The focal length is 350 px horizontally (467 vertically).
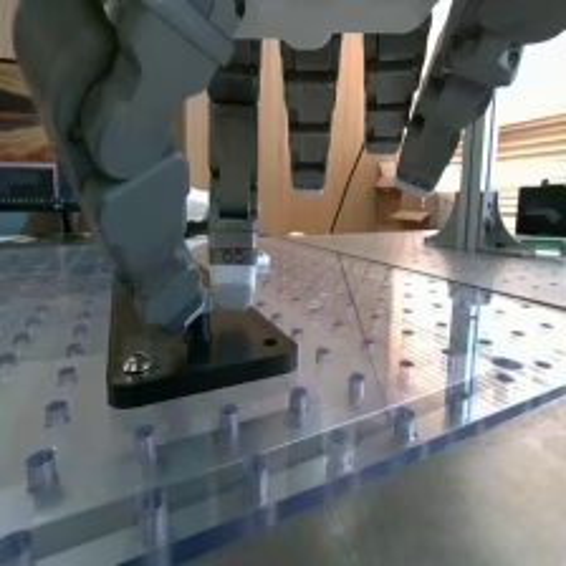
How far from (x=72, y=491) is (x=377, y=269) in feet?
0.953

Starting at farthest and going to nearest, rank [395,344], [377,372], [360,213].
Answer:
[360,213]
[395,344]
[377,372]

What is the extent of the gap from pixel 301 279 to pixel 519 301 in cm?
15.3

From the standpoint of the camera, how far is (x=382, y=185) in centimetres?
331.5

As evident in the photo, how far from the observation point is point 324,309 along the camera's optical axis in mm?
208

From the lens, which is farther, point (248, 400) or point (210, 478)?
point (248, 400)

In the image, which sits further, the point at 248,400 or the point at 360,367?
the point at 360,367

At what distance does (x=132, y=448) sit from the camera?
0.092 m

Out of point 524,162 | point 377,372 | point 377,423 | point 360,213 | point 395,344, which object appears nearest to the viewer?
point 377,423

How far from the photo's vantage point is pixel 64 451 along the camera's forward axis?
0.300 feet

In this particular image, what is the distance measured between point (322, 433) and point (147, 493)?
0.047 metres

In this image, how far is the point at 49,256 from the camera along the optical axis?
393mm

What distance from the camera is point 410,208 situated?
3158mm

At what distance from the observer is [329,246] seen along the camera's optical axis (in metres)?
0.483

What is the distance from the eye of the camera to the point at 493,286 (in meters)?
0.268

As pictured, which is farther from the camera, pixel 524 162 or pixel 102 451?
pixel 524 162

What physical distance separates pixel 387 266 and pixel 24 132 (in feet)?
3.599

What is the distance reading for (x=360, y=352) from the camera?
0.152m

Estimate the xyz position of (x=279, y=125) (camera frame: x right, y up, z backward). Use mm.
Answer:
(-61, 978, -2862)

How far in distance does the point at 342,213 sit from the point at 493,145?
2.829 metres

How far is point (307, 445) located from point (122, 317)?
111mm

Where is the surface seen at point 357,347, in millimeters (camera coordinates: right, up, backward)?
(32, -22, -156)

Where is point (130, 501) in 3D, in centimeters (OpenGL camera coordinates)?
(-3.5, -3.7, -7.7)
